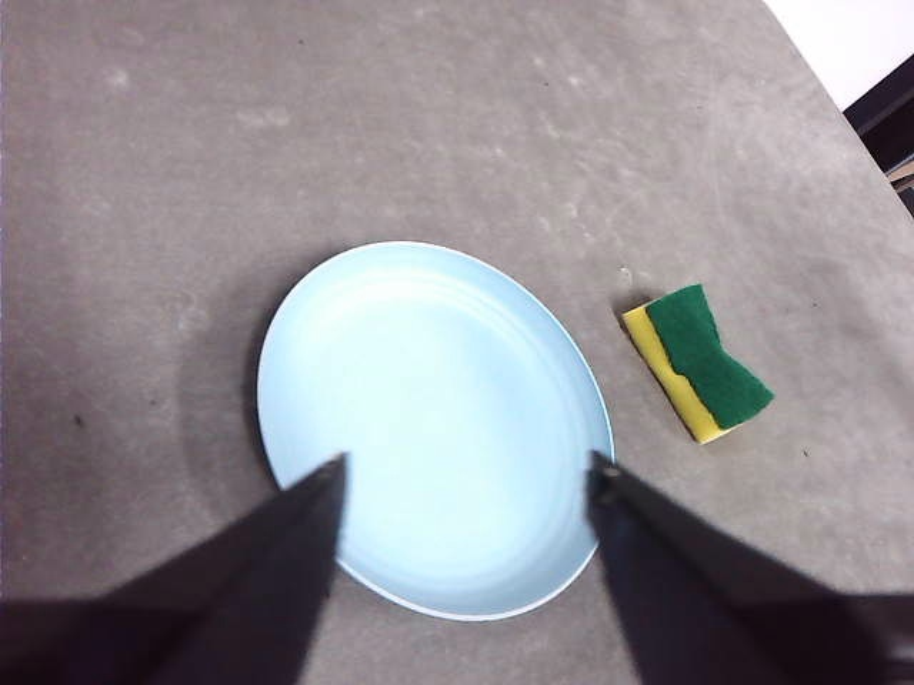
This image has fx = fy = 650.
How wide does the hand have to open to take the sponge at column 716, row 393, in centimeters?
Somewhere near 4.7 centimeters.

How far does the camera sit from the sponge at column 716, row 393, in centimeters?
Maybe 43.7 centimeters.

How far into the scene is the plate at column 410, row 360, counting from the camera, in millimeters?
The depth is 354 millimeters.

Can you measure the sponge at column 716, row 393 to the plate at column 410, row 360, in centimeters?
Estimated: 21.6 centimeters.

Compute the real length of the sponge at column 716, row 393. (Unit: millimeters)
Around 99 millimeters, longest side.

